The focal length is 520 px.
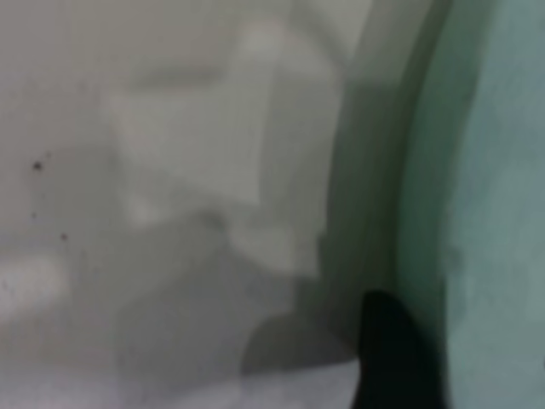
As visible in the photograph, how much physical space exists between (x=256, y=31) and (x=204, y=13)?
1.2 centimetres

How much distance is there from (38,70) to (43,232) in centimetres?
2.7

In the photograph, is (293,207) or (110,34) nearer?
(110,34)

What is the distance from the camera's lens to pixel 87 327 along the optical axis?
98mm

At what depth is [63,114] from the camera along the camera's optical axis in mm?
89

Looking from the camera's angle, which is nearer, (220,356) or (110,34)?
(110,34)

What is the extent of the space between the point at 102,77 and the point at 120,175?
0.017 metres

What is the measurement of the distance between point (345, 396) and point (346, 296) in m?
0.028

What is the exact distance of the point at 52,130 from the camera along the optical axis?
8.9cm

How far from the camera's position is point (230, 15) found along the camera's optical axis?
102 millimetres

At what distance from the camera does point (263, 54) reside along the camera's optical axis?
0.107 metres

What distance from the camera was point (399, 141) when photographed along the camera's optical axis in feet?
0.432

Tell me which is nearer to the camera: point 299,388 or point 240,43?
point 240,43

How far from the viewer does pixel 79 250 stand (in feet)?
0.310

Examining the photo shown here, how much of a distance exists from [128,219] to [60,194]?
0.013 metres

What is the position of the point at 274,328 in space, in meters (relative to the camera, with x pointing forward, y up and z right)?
(0.121, -0.027, -0.001)

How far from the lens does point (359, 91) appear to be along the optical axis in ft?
0.401

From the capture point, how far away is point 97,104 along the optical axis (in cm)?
9.2

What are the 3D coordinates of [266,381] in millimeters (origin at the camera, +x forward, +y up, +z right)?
(122, -40, -3)

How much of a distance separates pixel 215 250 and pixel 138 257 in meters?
0.016

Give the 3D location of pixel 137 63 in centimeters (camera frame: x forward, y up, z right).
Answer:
(9.4, 2.6, -2.5)
